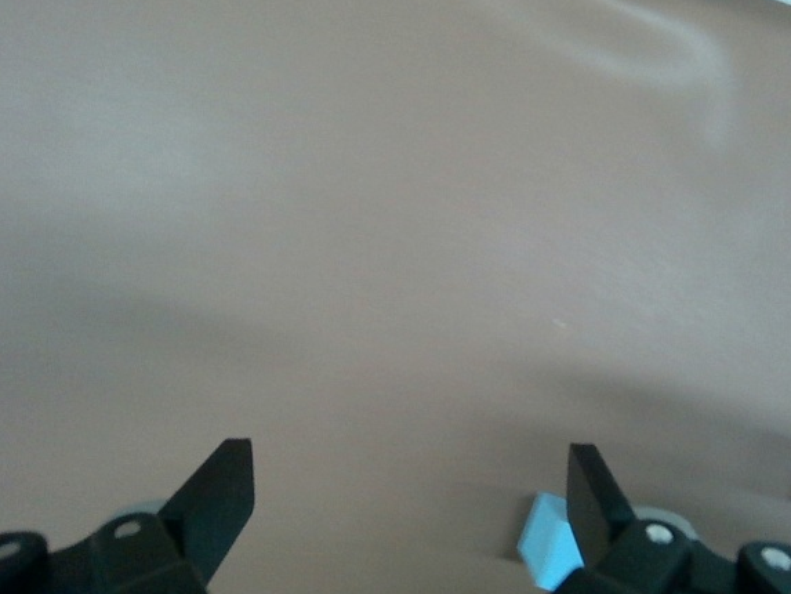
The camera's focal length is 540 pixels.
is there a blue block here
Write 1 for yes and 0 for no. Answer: 1
